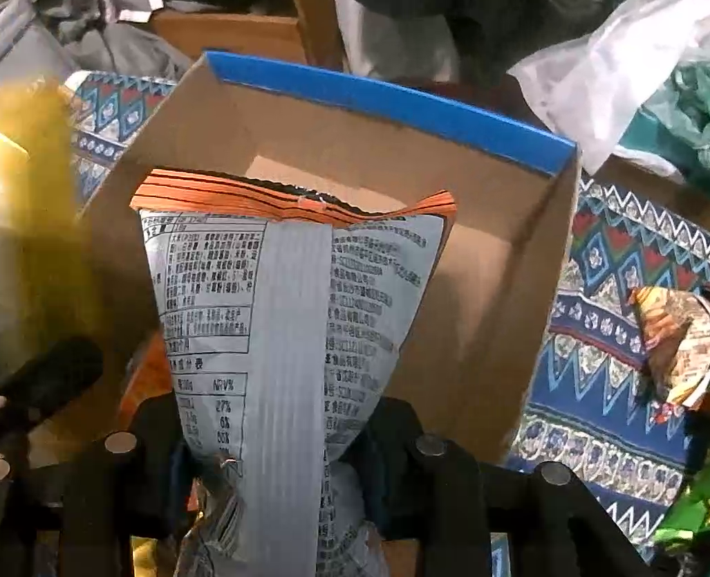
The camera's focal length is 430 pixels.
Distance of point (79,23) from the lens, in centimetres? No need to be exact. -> 56cm
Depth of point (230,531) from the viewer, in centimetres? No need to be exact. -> 7cm
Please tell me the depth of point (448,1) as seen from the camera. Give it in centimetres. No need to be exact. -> 39cm
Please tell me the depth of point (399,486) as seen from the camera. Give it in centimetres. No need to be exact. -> 7cm
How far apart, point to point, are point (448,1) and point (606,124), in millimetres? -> 216mm
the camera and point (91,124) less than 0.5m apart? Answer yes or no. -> yes
